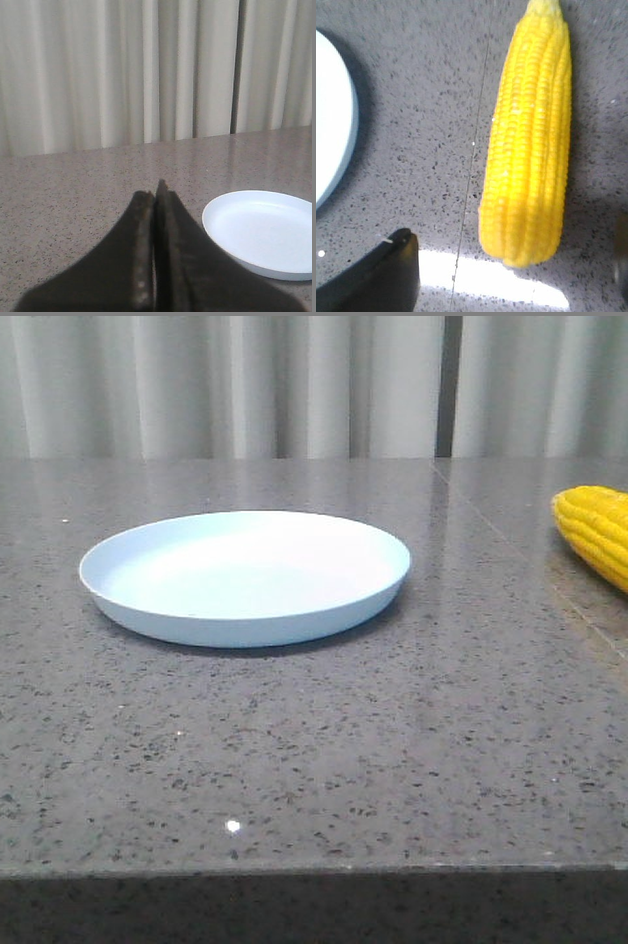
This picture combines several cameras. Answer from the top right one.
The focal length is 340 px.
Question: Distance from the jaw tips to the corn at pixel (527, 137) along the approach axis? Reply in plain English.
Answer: Still 3.4 inches.

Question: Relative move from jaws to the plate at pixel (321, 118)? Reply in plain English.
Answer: To get to the plate at pixel (321, 118): 6.1 inches left, 0.2 inches up and 6.6 inches forward.

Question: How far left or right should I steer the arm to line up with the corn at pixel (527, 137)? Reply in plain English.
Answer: I'd say 0.2 inches right.

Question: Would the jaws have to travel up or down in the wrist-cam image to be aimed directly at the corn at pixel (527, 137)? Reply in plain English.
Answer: Up, as the camera sees it.

